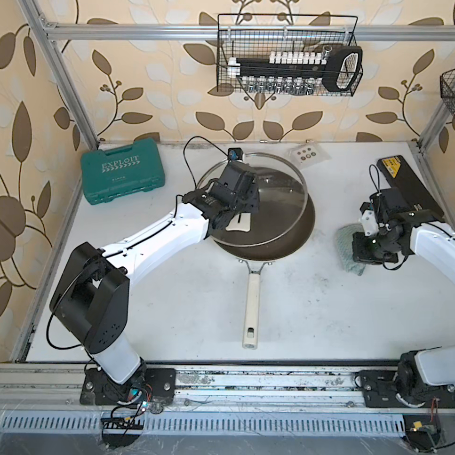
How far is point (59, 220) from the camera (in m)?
1.076
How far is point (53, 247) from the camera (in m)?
1.024
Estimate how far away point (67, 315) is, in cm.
47.1
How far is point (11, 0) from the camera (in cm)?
84.6
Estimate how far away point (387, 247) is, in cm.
72.8
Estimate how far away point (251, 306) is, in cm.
76.6
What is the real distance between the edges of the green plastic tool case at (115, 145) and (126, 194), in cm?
19.3
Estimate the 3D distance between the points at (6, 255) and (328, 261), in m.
0.811
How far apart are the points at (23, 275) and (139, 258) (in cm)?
58.1
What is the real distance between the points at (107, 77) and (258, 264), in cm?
71.8
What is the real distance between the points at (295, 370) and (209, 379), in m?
0.194
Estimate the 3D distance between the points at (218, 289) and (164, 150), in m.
0.548
